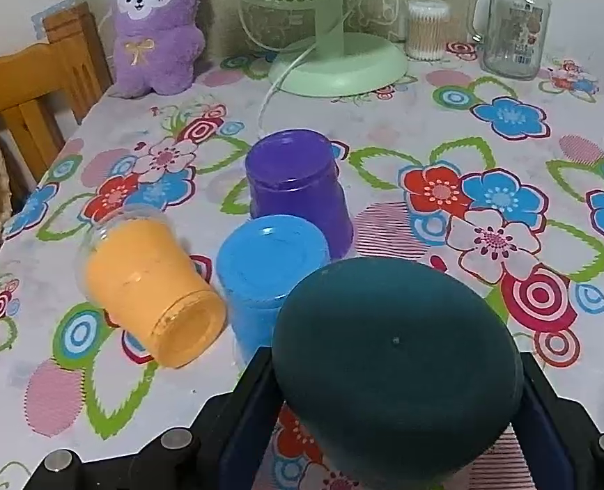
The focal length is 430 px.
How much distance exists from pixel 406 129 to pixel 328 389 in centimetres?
35.5

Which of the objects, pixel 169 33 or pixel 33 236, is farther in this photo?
pixel 169 33

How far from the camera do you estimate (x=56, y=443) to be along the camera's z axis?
0.728ft

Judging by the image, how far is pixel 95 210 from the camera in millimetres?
380

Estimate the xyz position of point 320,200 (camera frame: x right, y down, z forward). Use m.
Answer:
(0.010, -0.026, 0.246)

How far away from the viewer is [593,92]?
42.6cm

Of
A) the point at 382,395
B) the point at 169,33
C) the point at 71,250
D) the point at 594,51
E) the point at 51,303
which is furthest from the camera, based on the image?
the point at 594,51

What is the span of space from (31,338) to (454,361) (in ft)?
1.052

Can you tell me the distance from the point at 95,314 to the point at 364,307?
0.870 feet

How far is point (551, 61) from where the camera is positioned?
1.623ft

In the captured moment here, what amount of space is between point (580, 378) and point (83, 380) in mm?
313

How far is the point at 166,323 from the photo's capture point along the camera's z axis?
21.8cm

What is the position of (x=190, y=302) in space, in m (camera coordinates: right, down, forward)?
(-0.061, 0.030, 0.224)

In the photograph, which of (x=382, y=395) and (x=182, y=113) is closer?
(x=382, y=395)

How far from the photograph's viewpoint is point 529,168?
33.5cm

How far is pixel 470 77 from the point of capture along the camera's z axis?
0.465 m

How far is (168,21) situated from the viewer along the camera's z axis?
47.2cm

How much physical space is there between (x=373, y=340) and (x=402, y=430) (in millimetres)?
20

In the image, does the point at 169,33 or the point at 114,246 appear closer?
the point at 114,246

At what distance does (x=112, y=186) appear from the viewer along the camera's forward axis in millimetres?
399

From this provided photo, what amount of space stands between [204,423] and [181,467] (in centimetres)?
1.4

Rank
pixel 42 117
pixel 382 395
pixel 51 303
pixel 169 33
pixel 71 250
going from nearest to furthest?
pixel 382 395
pixel 51 303
pixel 71 250
pixel 169 33
pixel 42 117

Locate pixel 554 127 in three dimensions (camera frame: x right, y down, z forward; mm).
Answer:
(256, -124, 376)
